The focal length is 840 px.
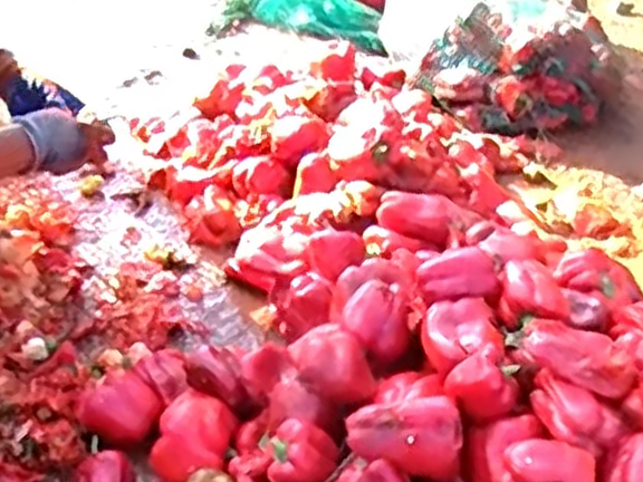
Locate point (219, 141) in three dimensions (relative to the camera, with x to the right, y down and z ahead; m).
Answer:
(-0.133, -0.130, 1.098)

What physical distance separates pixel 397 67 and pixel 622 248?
433 millimetres

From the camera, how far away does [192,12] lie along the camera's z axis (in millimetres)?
1347

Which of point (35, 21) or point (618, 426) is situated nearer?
point (618, 426)

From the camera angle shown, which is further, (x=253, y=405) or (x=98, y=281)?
(x=98, y=281)

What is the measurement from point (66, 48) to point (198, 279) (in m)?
0.36

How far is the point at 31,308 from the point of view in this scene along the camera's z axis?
37.55 inches

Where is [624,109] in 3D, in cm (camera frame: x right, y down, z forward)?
(46.7, -20.2, 127.9)

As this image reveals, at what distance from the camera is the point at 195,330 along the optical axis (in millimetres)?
1001

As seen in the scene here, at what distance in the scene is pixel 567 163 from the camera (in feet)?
3.99

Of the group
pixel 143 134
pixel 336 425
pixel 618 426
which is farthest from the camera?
pixel 143 134

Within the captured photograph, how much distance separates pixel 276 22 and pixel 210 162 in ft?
1.19

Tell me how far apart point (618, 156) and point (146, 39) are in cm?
73.5

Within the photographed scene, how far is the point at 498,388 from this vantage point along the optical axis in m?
0.67

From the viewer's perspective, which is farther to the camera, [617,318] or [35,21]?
[35,21]

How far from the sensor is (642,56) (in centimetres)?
136.7

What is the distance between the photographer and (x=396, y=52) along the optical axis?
4.228ft

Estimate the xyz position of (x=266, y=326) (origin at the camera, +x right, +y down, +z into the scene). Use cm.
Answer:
(-6.5, 10.0, 99.6)

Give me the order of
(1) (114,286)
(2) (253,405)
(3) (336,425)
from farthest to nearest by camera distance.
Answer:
(1) (114,286) → (2) (253,405) → (3) (336,425)

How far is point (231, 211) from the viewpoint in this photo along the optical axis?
3.538 feet

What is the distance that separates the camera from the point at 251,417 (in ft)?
2.79

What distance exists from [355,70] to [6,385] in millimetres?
721

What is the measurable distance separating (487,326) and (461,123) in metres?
0.56
